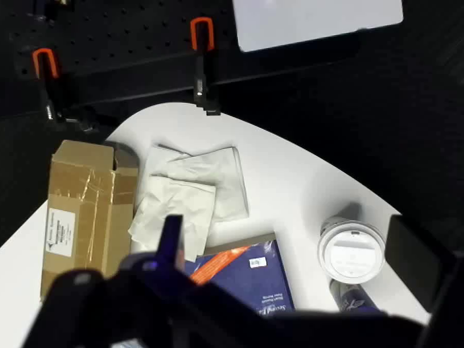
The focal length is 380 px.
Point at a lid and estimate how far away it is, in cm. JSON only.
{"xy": [350, 248], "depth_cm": 51.4}
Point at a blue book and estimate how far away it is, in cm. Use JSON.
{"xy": [250, 277], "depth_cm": 63.0}
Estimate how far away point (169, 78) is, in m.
0.523
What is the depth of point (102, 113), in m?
0.691
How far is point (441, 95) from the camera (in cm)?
130.1
